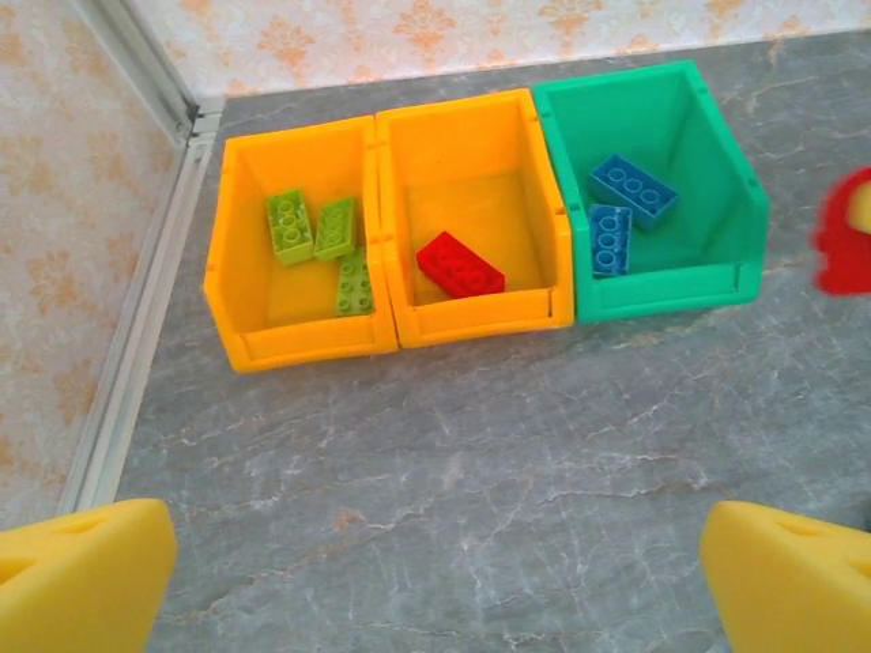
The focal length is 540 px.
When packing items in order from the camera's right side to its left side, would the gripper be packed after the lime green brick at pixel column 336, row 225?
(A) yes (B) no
(B) no
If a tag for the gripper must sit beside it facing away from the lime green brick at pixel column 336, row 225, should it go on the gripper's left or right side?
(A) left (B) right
(B) right
